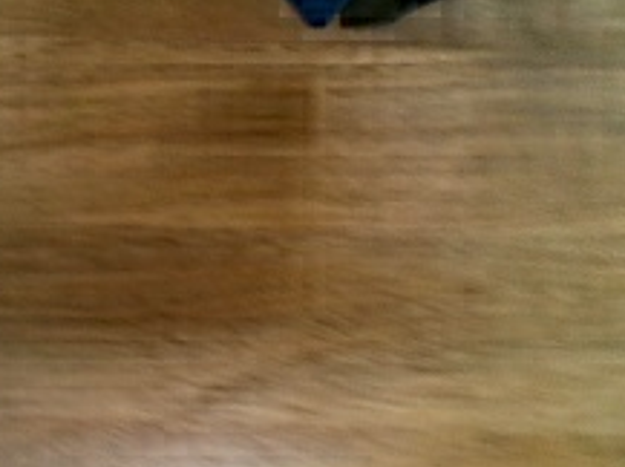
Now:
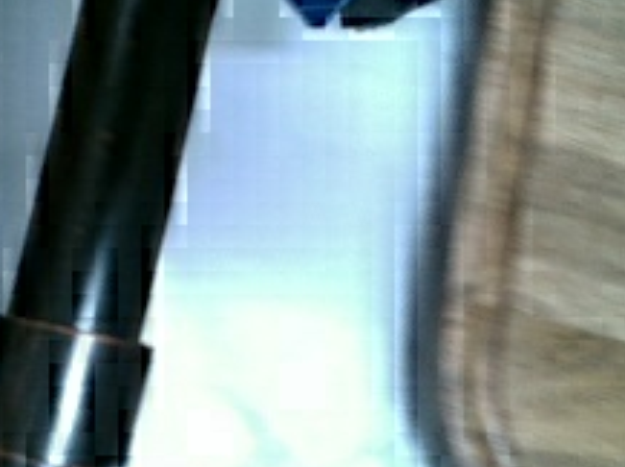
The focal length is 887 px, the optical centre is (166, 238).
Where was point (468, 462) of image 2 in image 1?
out of view
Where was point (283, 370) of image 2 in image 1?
out of view
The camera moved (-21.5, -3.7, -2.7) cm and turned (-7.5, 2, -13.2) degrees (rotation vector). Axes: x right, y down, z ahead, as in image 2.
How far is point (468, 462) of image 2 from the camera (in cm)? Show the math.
In image 1: out of view, so can't triangulate
Depth by eye: about 20.8 cm
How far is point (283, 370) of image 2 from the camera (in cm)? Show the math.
In image 1: out of view, so can't triangulate
Depth by eye: about 22.5 cm
